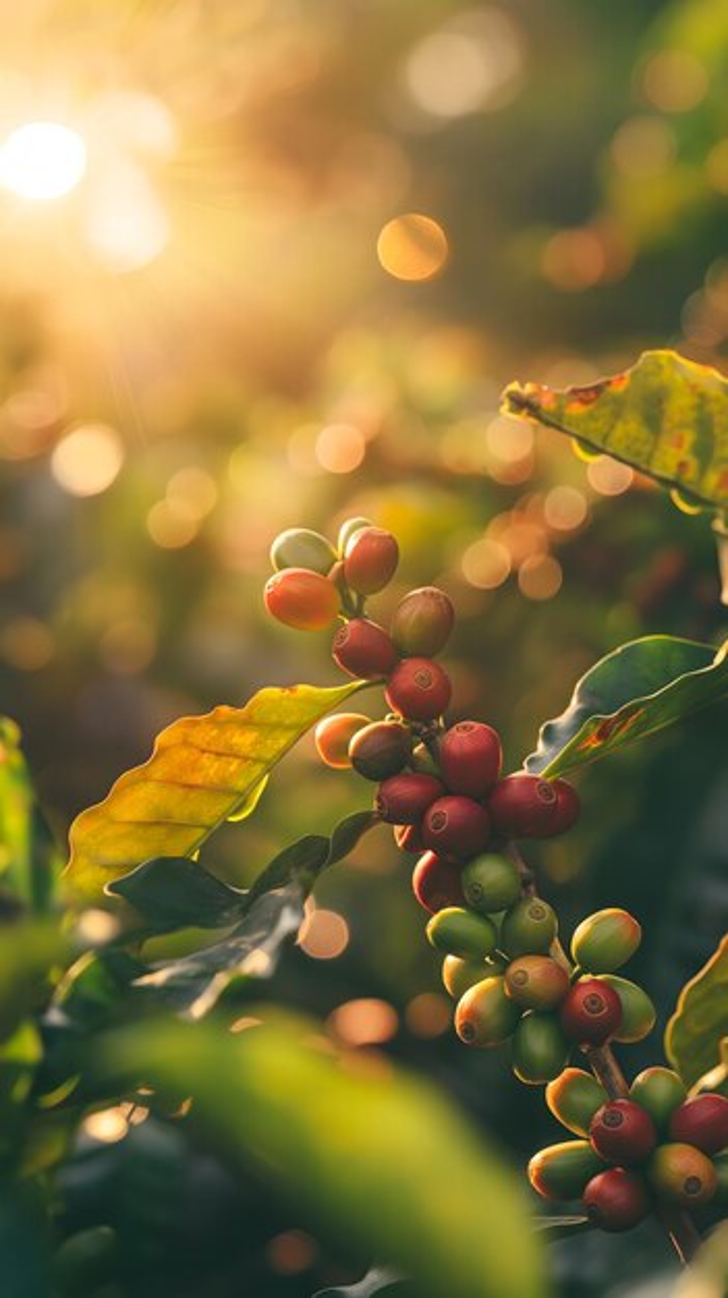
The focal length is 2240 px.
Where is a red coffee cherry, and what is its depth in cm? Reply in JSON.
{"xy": [469, 759], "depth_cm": 43.9}
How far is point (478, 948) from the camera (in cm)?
43.3
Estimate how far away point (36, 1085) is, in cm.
41.1
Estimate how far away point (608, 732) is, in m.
0.456
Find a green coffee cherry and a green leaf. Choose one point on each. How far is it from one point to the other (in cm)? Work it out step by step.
Green coffee cherry: at (565, 1170), depth ≈ 43.0 cm
Green leaf: at (191, 784), depth ≈ 46.5 cm
Difference in the image plane ≈ 10.3 cm
Depth difference = 46.5 - 43.0 = 3.5 cm
Straight-line distance = √(difference in the image plane² + depth difference²) = √(10.3² + 3.5²) = 10.9 cm
